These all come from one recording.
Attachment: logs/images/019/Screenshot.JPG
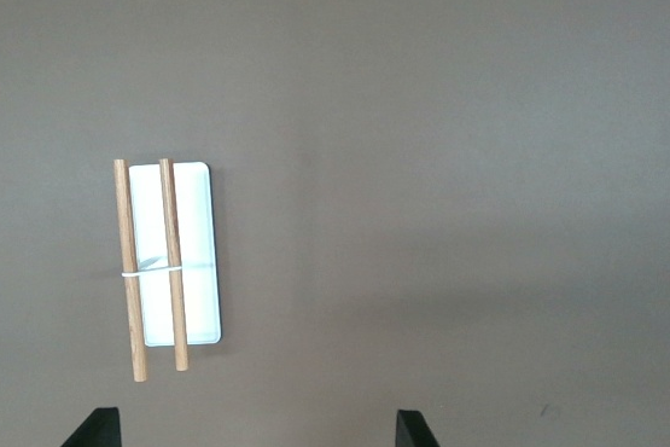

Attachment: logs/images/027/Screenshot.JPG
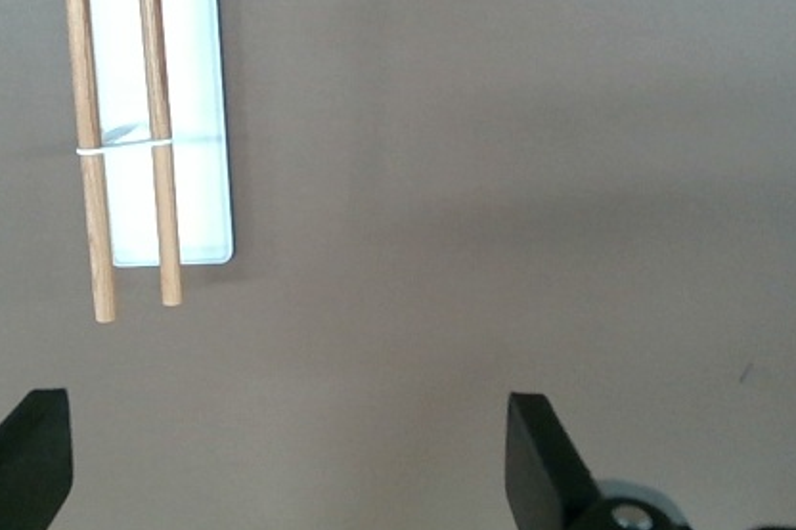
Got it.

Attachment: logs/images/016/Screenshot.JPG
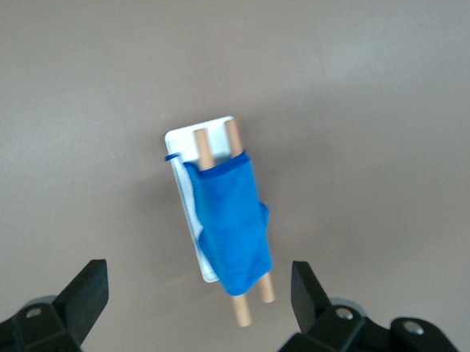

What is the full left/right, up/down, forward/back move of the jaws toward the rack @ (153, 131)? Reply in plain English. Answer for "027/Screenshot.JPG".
Estimate: 0.118 metres to the left, 0.049 metres up and 0.363 metres forward.
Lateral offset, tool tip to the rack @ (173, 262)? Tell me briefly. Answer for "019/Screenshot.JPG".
Close to 0.119 metres to the left.
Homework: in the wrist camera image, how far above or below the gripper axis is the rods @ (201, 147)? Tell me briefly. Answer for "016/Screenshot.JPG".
Looks like 0.062 metres up.
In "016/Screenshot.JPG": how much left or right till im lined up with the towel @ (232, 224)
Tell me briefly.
0.025 metres to the right, more or less.
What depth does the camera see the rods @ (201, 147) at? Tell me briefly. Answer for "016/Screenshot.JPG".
Somewhere near 0.341 metres.
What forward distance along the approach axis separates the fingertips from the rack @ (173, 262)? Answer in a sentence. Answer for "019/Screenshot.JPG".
It's 0.368 metres.
